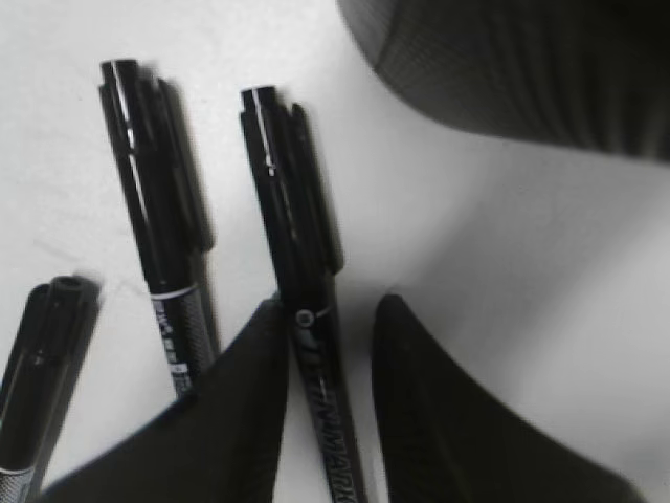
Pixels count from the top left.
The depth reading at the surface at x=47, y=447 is 11.9 centimeters.
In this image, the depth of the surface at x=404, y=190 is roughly 10.0 centimeters.
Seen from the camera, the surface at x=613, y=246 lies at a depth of 10.1 centimeters.
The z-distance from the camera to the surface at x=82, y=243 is 10.5 centimeters.
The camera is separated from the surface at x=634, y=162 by 9.7 centimeters.
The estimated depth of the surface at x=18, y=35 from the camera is 9.6 centimeters.
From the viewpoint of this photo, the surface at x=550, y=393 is 10.9 centimeters away.
